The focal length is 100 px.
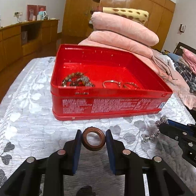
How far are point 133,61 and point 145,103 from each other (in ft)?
0.697

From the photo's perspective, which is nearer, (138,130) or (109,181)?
(109,181)

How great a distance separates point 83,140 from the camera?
111 millimetres

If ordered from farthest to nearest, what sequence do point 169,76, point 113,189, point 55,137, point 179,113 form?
point 169,76 → point 179,113 → point 55,137 → point 113,189

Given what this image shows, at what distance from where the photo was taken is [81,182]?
0.320ft

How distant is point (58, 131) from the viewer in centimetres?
14.5

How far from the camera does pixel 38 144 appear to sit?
12.1cm

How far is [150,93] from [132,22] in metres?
0.895

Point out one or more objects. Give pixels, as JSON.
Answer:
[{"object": "beaded bracelet", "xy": [76, 80]}, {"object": "spotted yellow blanket", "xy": [127, 12]}, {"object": "chain", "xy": [149, 136]}, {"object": "brown ring", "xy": [93, 140]}]

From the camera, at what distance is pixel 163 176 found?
44 millimetres

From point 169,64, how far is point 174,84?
318mm

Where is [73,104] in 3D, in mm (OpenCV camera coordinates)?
(-34, 9, 142)

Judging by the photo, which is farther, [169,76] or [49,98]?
[169,76]

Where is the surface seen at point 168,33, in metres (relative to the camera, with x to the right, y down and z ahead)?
(2.274, -2.135, 2.319)

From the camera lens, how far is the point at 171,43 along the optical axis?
2201mm

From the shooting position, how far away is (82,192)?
0.086 meters

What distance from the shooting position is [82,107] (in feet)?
0.496

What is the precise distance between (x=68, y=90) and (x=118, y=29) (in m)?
0.881
